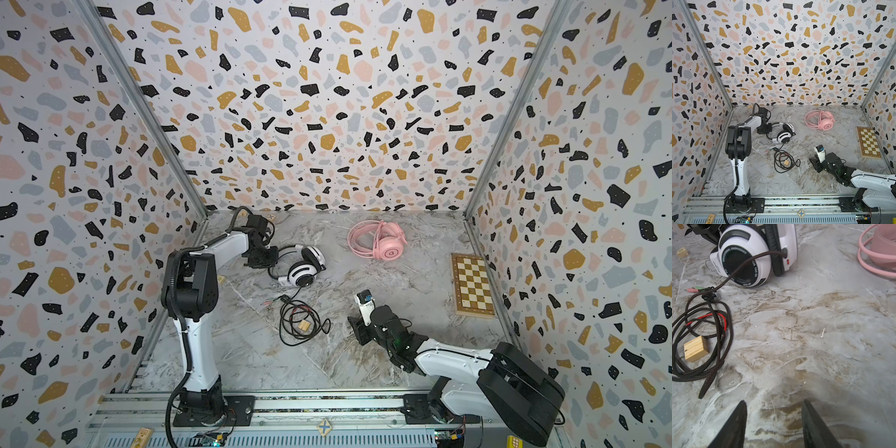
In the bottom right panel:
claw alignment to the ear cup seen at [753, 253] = left by 31 mm, up by 107 mm
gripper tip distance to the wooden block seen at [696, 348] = 164 mm
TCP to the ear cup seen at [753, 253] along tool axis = 176 mm
